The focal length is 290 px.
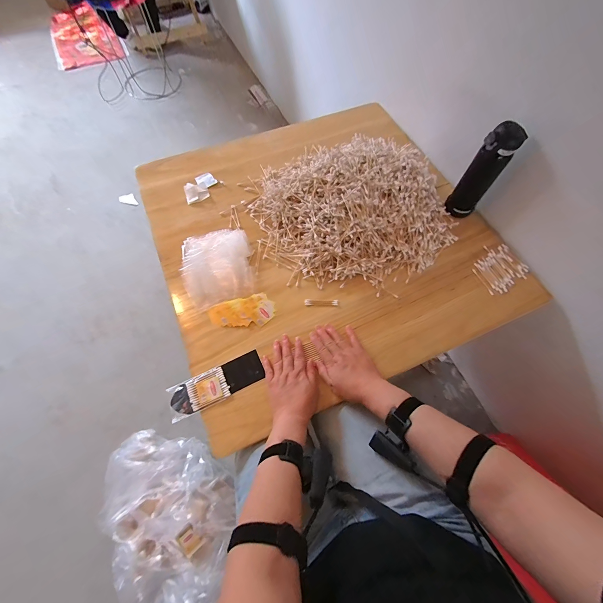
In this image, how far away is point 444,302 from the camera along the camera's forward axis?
638 millimetres

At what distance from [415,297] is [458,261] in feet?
0.47

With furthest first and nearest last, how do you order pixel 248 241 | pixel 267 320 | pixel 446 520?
1. pixel 248 241
2. pixel 267 320
3. pixel 446 520

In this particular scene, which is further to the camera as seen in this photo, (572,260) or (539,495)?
(572,260)

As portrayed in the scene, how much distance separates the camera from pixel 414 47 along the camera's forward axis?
2.556ft

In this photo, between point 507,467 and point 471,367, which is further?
point 471,367

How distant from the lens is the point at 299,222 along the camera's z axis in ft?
2.23

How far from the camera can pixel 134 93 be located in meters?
1.68

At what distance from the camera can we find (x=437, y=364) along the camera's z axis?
1.06 meters

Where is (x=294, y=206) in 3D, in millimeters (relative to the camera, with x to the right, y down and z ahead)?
(-17, -227, 681)

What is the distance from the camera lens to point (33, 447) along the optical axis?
102.7 cm

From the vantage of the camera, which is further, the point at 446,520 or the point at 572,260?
the point at 572,260

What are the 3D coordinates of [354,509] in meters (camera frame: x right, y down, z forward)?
(0.080, 0.312, 0.429)

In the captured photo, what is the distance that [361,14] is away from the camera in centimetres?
91.2

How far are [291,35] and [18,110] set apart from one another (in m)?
1.68

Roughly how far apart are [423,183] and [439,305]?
0.28 m

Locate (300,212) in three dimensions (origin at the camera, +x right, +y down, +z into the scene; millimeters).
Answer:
(-2, -210, 675)

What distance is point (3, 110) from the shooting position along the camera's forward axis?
1689 millimetres

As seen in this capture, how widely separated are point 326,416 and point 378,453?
13.2cm

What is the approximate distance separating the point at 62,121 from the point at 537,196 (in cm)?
227.7

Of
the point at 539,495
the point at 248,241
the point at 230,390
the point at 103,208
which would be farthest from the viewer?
the point at 103,208

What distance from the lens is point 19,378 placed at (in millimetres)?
1056

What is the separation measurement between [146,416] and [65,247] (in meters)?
0.88
